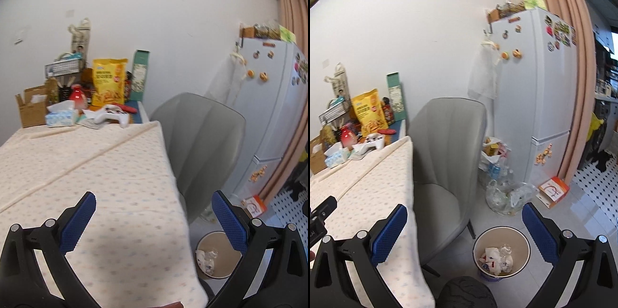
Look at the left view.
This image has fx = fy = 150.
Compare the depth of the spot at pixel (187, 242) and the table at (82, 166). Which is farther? The table at (82, 166)
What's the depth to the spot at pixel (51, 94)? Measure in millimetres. 614 millimeters
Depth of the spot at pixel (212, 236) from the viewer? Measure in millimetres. 578 millimeters
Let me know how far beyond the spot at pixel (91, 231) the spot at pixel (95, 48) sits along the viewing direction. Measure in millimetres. 503 millimeters
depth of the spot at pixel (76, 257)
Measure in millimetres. 180 millimeters
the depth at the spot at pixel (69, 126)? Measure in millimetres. 525 millimeters
